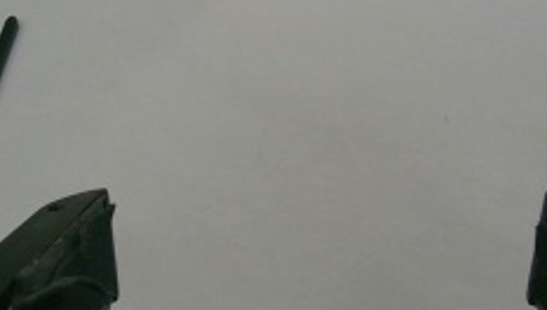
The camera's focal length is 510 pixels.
Prompt: I'm trying to figure out if the surface at <428, 259> or the surface at <536, 57> is closer to the camera. Which?
a. the surface at <428, 259>
b. the surface at <536, 57>
Response: a. the surface at <428, 259>

Prompt: Is the surface at <437, 203> in excess of 0.1 metres from the lens?
a. No
b. Yes
Response: b. Yes

Prompt: From the surface at <12, 24>, how far is the surface at <153, 282>?
a. 0.282 metres
b. 0.157 metres
c. 0.087 metres
d. 0.508 metres
Response: b. 0.157 metres

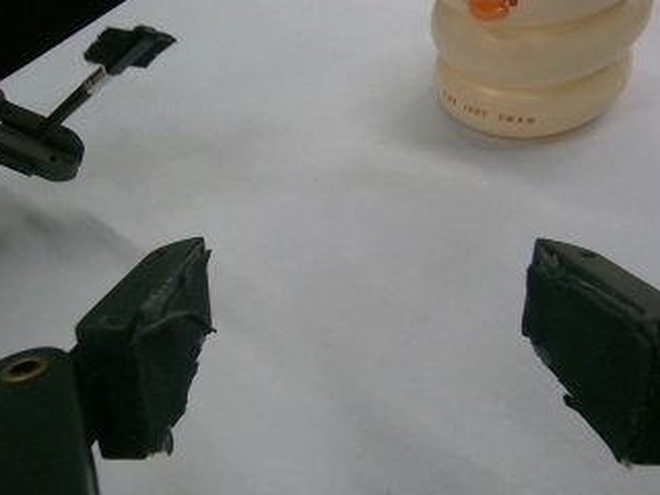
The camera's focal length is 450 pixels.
Prompt: I'm trying to figure out if the pot at pixel <539, 71> or the surface at <143, 351> is closer to the camera. Which?
a. the surface at <143, 351>
b. the pot at pixel <539, 71>
Response: a. the surface at <143, 351>

Prompt: Is the surface at <168, 215> in excess of 0.7 metres from the lens?
a. Yes
b. No
Response: b. No

Prompt: From the pot at pixel <539, 71>, how far is the surface at <143, 351>?
a. 0.214 metres
b. 0.460 metres
c. 0.099 metres
Response: a. 0.214 metres

